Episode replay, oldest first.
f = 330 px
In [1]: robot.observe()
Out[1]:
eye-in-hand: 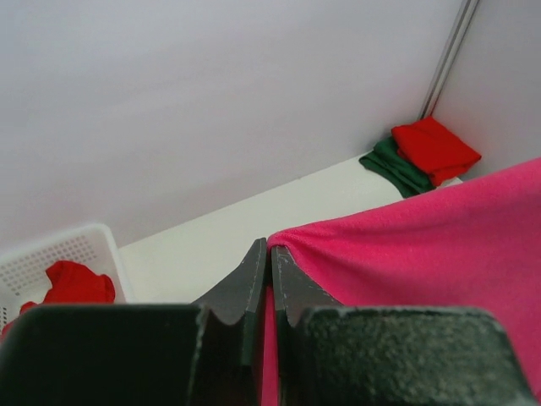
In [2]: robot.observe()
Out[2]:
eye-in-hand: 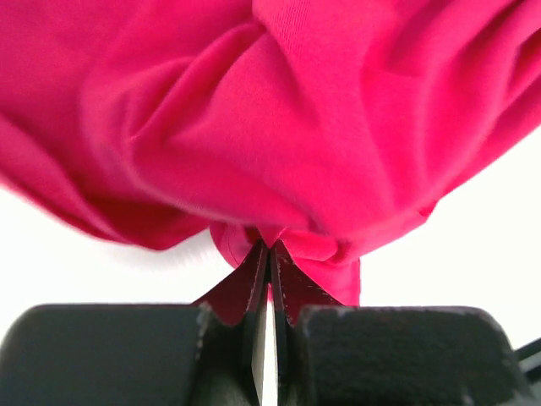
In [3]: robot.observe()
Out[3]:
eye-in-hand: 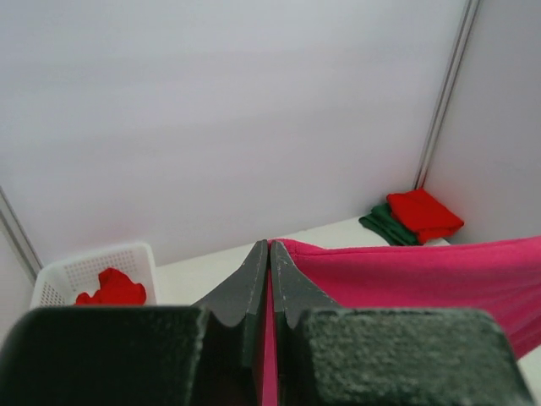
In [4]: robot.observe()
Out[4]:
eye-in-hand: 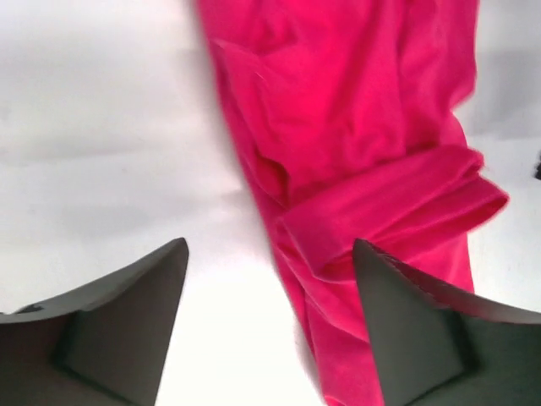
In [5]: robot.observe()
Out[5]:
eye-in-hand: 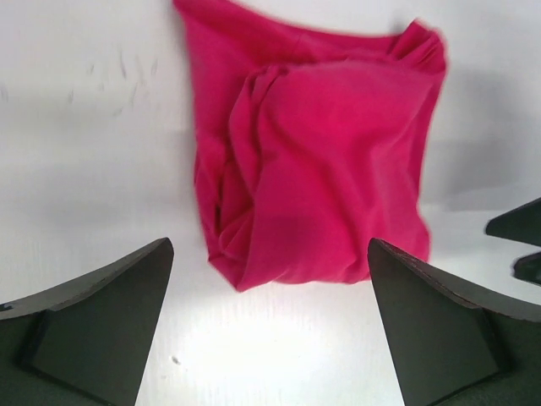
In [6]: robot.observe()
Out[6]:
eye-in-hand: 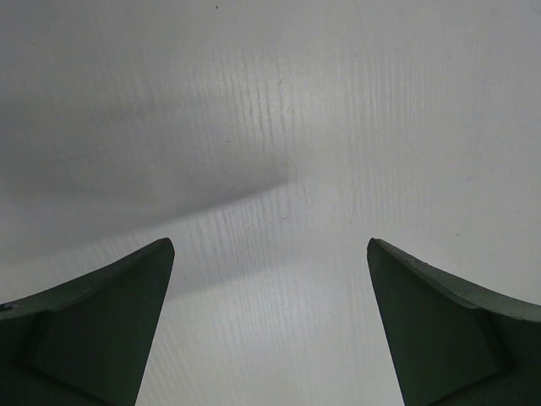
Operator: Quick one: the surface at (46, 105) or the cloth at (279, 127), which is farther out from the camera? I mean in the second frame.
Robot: the surface at (46, 105)
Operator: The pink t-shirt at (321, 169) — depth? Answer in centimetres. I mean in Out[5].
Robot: 19.6 centimeters
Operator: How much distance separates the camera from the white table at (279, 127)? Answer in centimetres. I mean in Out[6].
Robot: 17.0 centimeters
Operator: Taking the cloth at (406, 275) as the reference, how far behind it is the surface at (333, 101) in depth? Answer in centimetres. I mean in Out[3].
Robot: 71.7 centimeters
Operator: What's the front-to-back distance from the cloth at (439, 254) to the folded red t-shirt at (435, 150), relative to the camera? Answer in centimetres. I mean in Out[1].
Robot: 75.1 centimeters
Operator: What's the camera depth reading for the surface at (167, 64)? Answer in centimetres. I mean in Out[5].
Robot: 22.1 centimeters
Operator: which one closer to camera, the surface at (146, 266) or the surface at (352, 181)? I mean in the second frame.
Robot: the surface at (352, 181)
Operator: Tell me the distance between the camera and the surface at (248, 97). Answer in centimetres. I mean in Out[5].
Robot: 20.2 centimeters
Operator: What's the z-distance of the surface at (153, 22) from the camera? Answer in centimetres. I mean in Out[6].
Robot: 13.7 centimeters
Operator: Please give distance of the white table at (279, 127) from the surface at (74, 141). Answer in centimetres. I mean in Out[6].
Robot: 9.4 centimeters
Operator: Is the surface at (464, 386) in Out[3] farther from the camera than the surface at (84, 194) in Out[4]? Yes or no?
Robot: no
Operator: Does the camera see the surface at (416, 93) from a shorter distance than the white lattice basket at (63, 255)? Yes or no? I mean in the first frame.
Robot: no
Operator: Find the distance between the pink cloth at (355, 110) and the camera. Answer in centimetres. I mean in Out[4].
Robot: 19.7 centimeters
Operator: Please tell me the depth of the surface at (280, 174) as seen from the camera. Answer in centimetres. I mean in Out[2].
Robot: 11.0 centimeters
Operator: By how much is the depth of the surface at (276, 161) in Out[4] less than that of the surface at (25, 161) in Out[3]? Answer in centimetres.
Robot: 49.7 centimeters
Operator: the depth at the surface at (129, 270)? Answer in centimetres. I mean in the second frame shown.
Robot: 19.2 centimeters
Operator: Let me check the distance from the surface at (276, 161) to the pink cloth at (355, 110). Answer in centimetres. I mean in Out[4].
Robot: 5.9 centimeters
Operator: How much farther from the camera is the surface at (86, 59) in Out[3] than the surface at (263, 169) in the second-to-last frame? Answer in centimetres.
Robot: 42.9 centimeters
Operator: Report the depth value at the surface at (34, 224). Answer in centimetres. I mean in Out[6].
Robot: 14.9 centimeters
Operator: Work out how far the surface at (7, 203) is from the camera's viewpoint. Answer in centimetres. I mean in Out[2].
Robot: 17.3 centimeters
